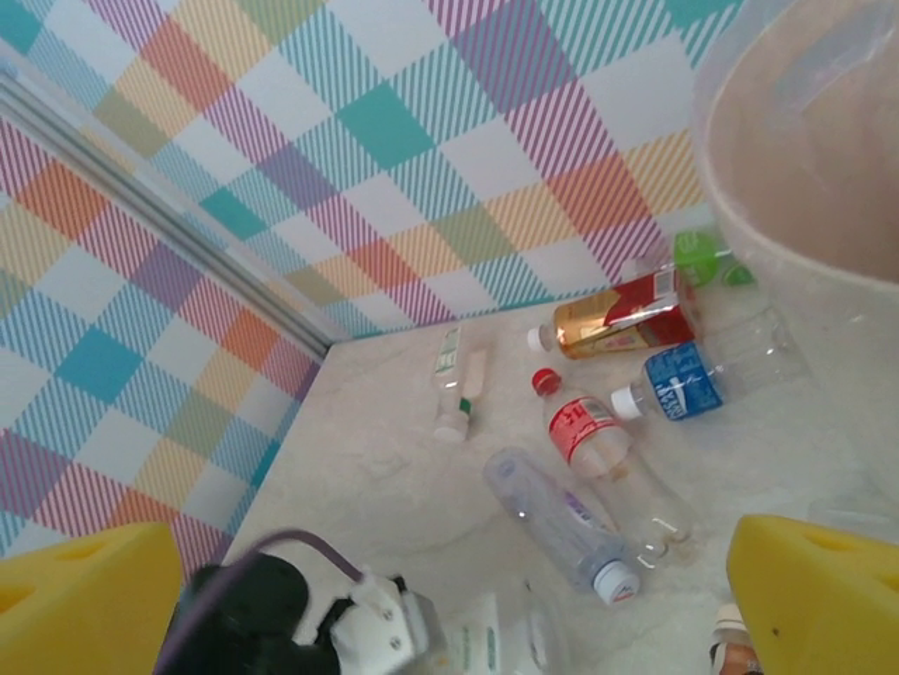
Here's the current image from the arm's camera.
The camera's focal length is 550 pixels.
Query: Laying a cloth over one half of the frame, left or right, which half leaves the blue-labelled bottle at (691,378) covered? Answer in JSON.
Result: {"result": "right"}
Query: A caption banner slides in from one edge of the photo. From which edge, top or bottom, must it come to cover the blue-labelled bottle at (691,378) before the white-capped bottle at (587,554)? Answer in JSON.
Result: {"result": "top"}
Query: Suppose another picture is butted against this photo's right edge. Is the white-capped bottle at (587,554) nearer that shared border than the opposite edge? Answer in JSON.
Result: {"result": "yes"}
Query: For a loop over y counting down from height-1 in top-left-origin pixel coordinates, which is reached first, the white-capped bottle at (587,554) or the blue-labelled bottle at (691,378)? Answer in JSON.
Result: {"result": "the white-capped bottle"}
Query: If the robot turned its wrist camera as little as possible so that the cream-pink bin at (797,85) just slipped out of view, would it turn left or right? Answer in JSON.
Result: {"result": "left"}
